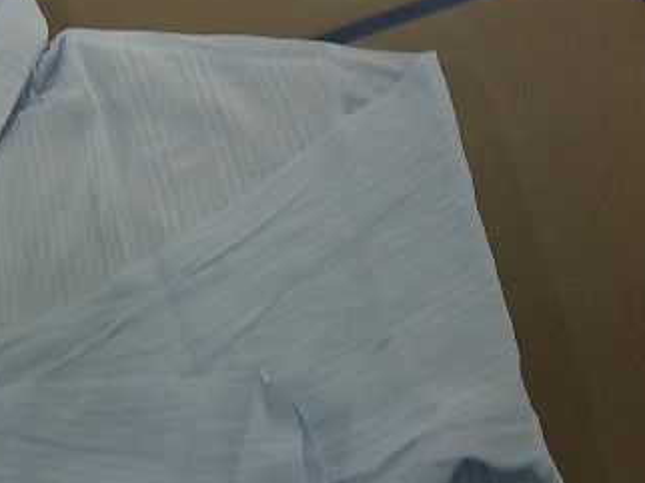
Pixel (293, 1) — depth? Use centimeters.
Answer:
48.3
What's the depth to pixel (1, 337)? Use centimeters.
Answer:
44.0
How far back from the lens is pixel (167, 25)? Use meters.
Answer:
0.488
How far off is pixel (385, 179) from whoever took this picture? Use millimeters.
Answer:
444
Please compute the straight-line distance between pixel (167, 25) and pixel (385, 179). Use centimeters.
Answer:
14.9
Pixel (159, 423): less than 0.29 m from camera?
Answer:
Nope
